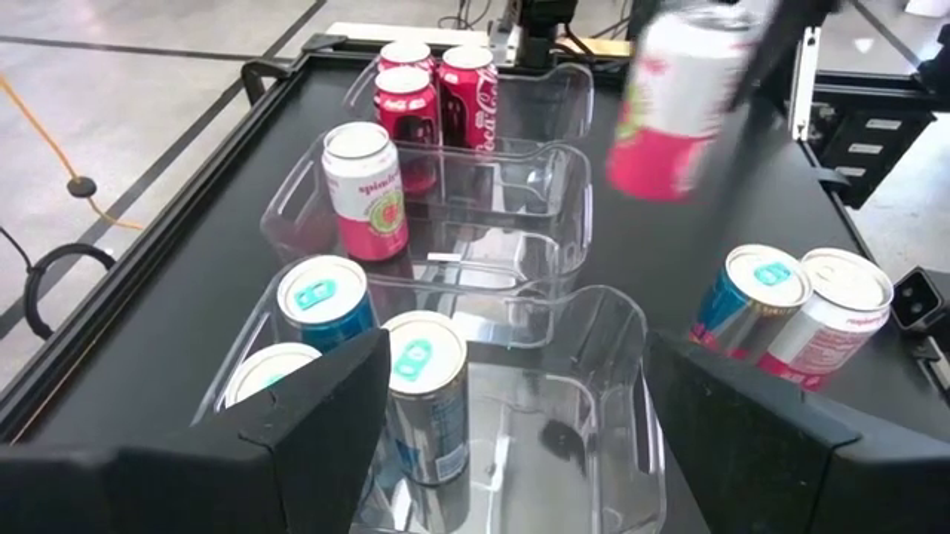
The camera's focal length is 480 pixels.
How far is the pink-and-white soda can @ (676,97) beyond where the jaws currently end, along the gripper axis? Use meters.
I'd say 0.145 meters.
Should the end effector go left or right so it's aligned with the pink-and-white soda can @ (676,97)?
Right, I think.
